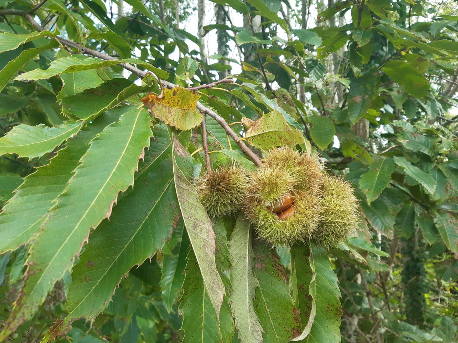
Tip to tip, the leaf stem near <205, 143> measures about 5.9cm.
The span of the insect-damaged leaf near <175, 107> from edge to edge is 3.5cm.
A grasp on the spiky chestnut burr near <286, 219> requires a jaw opening of about 6.3cm.
The real-world length of the small green leaflet near <197, 228> comes to approximately 16.2cm.
Taking depth into account, the insect-damaged leaf near <175, 107> and the small green leaflet near <197, 228> are 10.9cm apart.
